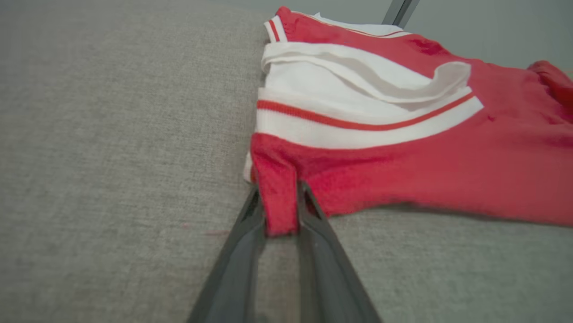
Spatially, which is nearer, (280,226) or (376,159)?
(280,226)

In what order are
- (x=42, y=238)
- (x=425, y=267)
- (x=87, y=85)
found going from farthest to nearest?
(x=87, y=85)
(x=425, y=267)
(x=42, y=238)

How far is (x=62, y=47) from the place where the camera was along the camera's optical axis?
5.34 inches

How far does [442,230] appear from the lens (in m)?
0.106

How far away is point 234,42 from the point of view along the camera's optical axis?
176 millimetres

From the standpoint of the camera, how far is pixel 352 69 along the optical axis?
0.141m

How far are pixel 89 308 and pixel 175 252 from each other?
29 millimetres

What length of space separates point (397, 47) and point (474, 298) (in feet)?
0.742

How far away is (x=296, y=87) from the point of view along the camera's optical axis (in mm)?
124

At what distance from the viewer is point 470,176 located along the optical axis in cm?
12.2

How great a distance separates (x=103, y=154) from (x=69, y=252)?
0.140 feet

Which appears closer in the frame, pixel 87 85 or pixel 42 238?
pixel 42 238

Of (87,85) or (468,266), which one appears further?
(87,85)

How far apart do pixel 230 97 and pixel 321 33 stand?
0.117 m

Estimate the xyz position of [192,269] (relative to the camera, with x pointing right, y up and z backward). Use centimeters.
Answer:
(-3.3, -3.5, -7.7)

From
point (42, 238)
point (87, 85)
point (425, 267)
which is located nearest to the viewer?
point (42, 238)

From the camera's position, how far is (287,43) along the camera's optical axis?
0.494 feet

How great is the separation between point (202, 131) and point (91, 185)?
51 mm

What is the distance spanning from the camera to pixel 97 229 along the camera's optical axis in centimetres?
7.8

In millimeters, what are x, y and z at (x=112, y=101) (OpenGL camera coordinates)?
(-92, 37, -114)

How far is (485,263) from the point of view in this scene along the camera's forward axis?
0.328 feet

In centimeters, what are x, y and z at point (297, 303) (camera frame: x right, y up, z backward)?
(0.4, -4.6, -7.7)
